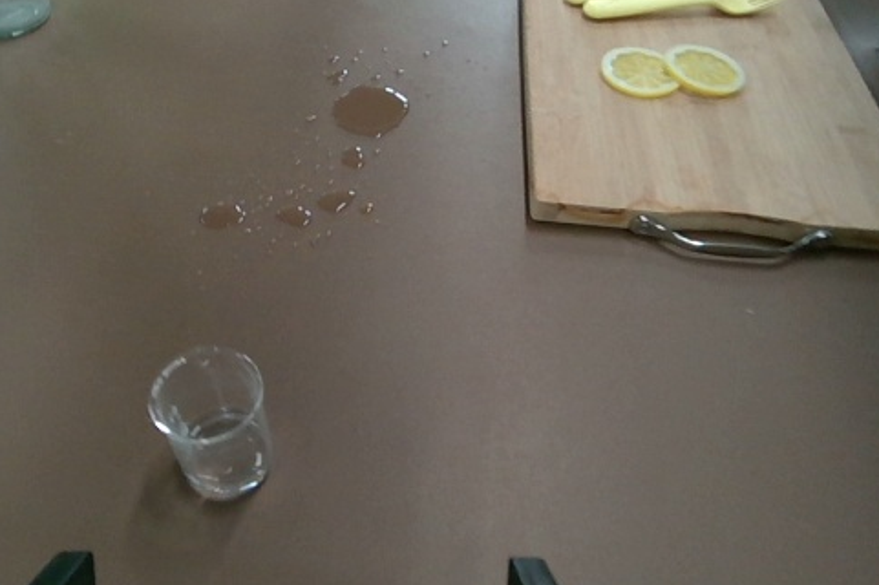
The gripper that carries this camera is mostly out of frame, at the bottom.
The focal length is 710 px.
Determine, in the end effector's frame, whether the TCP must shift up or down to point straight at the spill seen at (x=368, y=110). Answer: Up
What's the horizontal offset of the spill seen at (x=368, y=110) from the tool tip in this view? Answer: Right 2.5cm
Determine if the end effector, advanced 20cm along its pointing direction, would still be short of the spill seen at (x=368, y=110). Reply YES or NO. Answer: YES
